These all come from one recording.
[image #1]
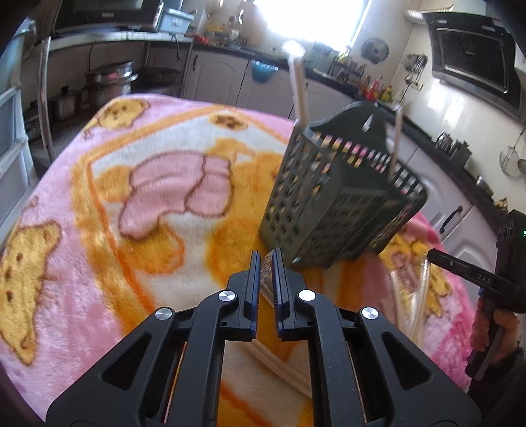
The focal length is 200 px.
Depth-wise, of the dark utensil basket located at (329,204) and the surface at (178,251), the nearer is the dark utensil basket located at (329,204).
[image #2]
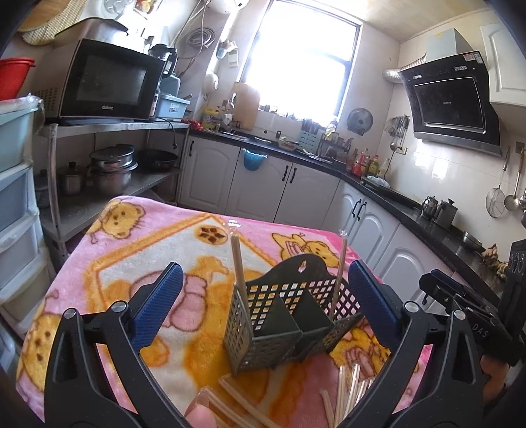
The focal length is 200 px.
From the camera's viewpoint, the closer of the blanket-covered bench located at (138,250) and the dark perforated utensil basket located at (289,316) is the dark perforated utensil basket.
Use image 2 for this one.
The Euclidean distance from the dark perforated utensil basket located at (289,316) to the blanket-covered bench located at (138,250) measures 33.4 cm.
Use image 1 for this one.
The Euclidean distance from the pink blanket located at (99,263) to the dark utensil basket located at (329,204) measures 19.3 cm.
